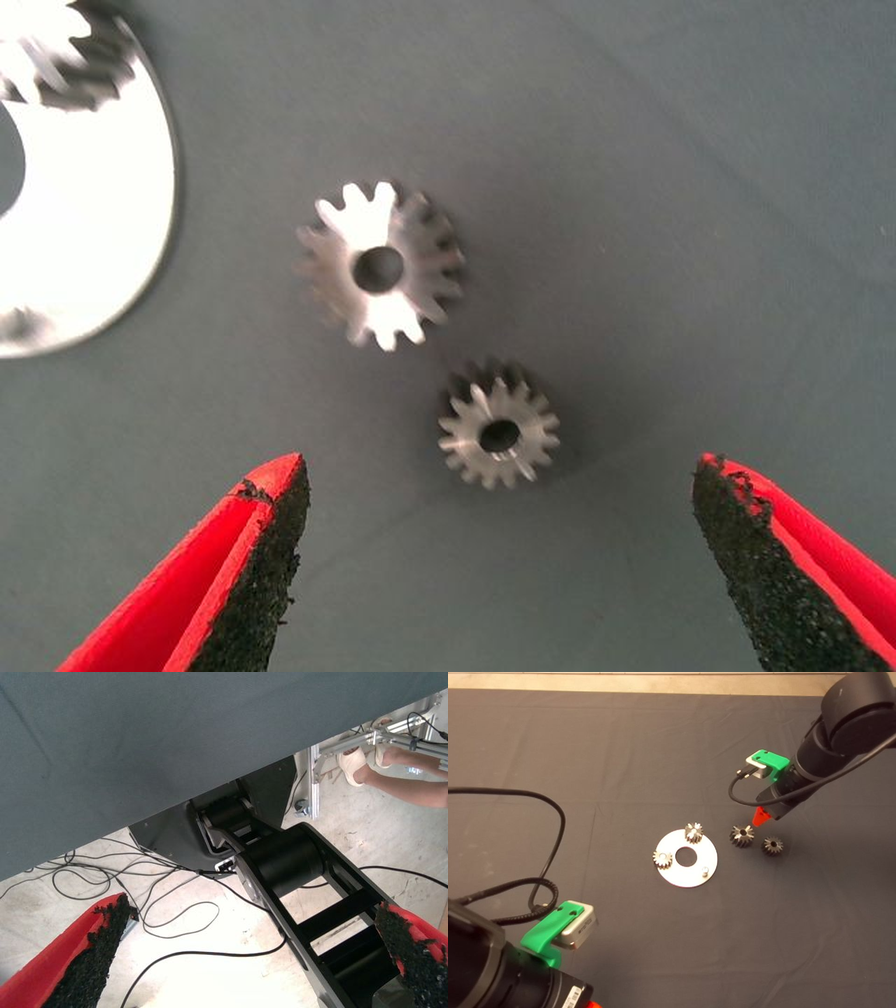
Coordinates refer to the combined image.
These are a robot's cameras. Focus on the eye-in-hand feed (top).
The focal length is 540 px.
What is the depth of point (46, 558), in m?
0.21
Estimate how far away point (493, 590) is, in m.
0.23
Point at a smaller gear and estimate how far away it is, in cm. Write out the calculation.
Position in the image: (496, 432)
Opposite edges: (491, 366), (506, 485)
Span in the image = sqrt((506 - 491)^2 + (485 - 366)^2) = 120 px
Real span: about 4.3 cm
Depth = focal length * real span / span in the image = 540 * 4.3 / 120 = 19.4 cm
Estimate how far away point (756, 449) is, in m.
0.21
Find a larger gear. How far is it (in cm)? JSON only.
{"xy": [378, 267], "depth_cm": 16.7}
